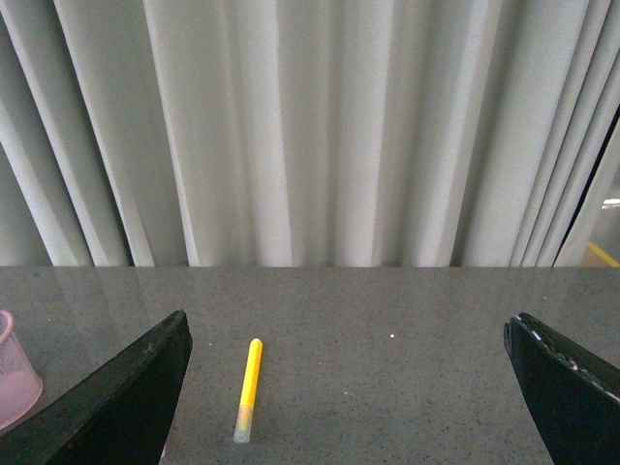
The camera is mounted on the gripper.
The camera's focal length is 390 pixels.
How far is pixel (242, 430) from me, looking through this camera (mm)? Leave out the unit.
394

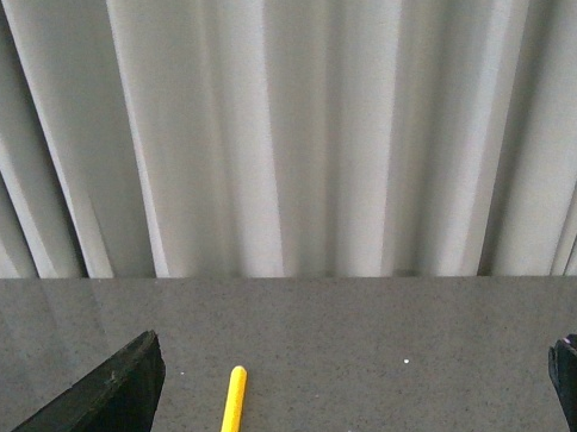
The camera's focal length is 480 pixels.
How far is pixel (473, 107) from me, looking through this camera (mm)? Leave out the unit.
552

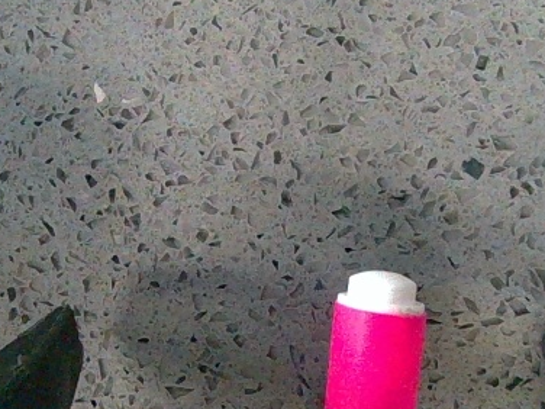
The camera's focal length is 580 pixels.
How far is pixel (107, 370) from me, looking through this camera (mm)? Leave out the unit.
112

